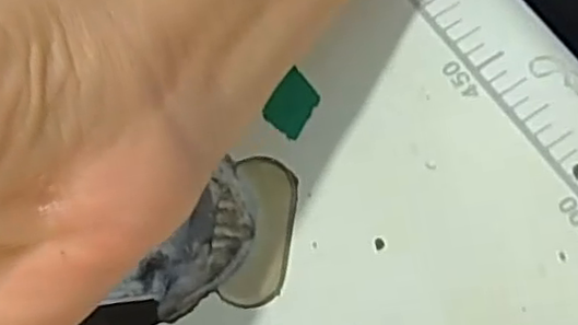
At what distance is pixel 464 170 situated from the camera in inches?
8.24

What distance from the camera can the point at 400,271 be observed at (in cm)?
19.5

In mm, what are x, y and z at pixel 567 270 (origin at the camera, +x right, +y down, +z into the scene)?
(72, 29, 202)

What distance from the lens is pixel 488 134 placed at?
0.215 m

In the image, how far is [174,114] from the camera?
0.132m

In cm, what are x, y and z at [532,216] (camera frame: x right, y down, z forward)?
(6.5, 1.5, 20.7)

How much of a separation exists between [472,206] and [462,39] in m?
0.051

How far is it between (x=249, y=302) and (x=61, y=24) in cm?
9.6

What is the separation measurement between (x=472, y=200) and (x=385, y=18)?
2.35 inches

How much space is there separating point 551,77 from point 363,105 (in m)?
0.055

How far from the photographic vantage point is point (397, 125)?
21.1 centimetres

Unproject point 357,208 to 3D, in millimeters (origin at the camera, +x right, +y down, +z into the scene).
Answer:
(18, 13, 201)

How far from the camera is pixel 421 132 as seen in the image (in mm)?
212

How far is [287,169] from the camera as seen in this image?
20.2cm

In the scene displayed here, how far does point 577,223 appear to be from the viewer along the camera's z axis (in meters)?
0.208

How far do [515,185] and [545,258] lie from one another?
0.85 inches

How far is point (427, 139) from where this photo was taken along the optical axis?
21.1 cm
